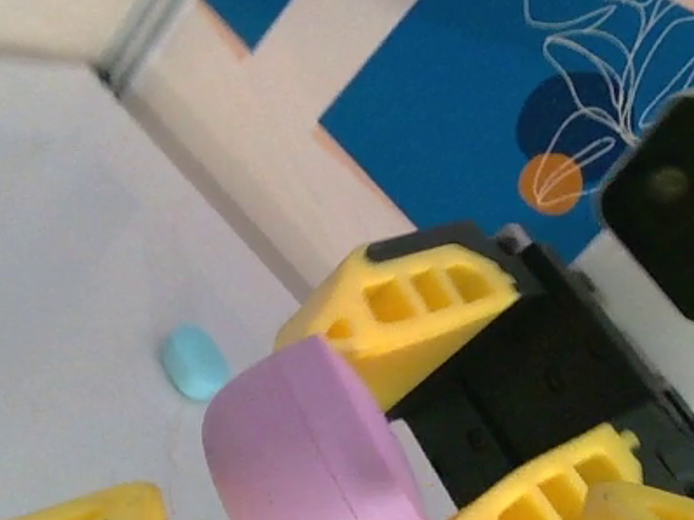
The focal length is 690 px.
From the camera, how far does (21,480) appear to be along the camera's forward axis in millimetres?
389

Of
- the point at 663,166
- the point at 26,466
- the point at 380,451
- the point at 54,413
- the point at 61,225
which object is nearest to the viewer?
the point at 380,451

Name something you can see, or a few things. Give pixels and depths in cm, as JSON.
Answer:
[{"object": "case", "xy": [303, 463], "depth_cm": 9.5}]

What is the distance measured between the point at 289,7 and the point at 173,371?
438mm

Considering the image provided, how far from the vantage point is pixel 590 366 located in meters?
0.174

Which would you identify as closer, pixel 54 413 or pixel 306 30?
pixel 54 413

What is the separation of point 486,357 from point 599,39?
537 mm

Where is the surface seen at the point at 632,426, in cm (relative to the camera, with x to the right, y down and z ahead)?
(6.4, 3.8, 15.2)

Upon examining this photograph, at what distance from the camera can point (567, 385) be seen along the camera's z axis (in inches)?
6.99

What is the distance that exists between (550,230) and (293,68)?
33.2cm

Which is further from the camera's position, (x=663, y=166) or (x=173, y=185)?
(x=173, y=185)

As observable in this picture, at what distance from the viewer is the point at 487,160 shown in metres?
0.695

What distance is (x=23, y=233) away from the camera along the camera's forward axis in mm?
528

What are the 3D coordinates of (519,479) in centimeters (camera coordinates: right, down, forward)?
(3.4, 4.3, 13.3)

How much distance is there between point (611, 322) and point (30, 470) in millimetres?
351

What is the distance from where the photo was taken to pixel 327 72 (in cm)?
74.9

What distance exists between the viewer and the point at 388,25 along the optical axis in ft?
2.339

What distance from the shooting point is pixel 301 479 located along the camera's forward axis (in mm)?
95
